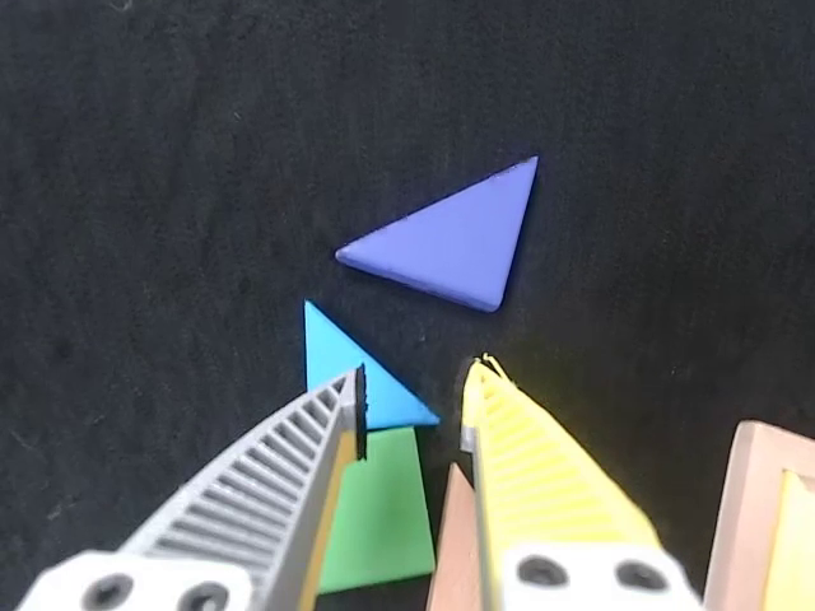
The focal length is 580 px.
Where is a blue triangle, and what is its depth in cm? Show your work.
Pixel: (451, 251)
Edges: (435, 204), (485, 310)
Apparent span = sqrt((485 - 435)**2 + (310 - 204)**2) = 117 px
Actual span ~ 3.3 cm
Distance from the camera = focal length * actual span / apparent span = 580 * 3.3 / 117 = 16.4 cm
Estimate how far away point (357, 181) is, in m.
0.174
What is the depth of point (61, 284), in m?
0.159
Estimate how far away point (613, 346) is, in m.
0.168
